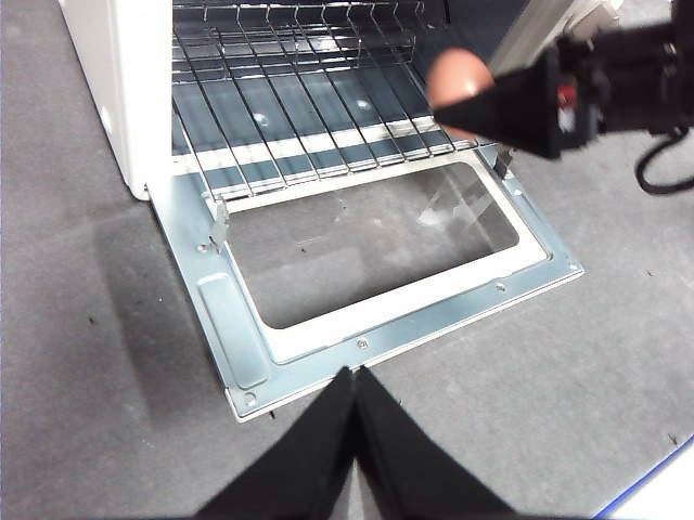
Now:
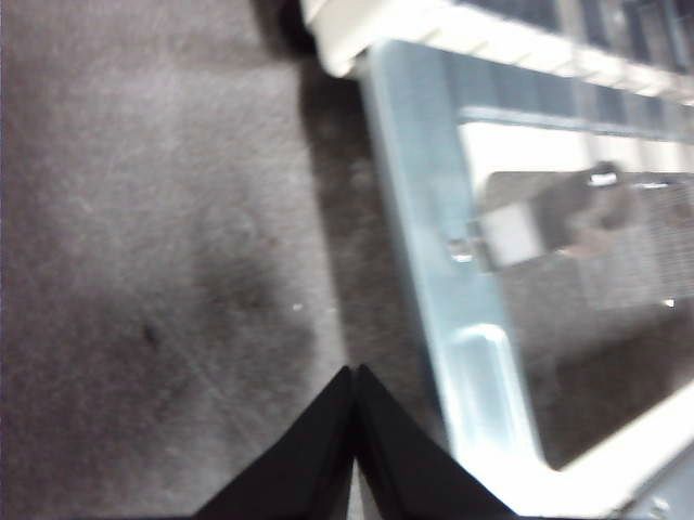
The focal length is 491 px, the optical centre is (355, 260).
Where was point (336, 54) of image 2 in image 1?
[136, 192]
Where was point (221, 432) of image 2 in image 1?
[127, 353]
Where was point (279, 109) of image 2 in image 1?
[141, 222]
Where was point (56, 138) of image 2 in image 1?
[45, 259]
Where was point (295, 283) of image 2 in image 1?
[158, 290]
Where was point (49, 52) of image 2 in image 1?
[39, 231]
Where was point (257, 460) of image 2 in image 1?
on the gripper
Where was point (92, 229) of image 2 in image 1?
[62, 287]
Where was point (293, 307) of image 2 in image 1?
[158, 299]
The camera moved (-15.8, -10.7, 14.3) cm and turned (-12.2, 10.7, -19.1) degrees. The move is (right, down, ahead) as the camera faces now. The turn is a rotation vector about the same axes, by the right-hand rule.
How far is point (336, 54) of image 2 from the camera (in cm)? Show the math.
Match in image 1: (136, 192)
Lens distortion: small
With the camera's turn undone = (136, 192) rotated by (12.2, -10.7, 19.1) degrees = (55, -32)
Parallax in x = 55 − 336 = -281 px
Pixels from centre = 55 − 355 = -300 px
Depth = (focal length × move right − pixels from centre × move ahead) ÷ parallax = (491 × (-15.8) − (-300) × 14.3) ÷ (-281) = (-7757.8 − (-4290)) ÷ (-281) = -3467.8 ÷ (-281) = 12.3 cm
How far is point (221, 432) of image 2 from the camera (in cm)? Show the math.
Match in image 1: (127, 353)
Lens distortion: small
With the camera's turn undone = (127, 353) rotated by (12.2, -10.7, 19.1) degrees = (2, 149)
Parallax in y = 149 − 432 = -283 px
Pixels from centre = 149 − 260 = -111 px
Depth = (focal length × move down − pixels from centre × move ahead) ÷ parallax = (491 × (-10.7) − (-111) × 14.3) ÷ (-283) = (-5253.7 − (-1587.3)) ÷ (-283) = -3666.4 ÷ (-283) = 13.0 cm
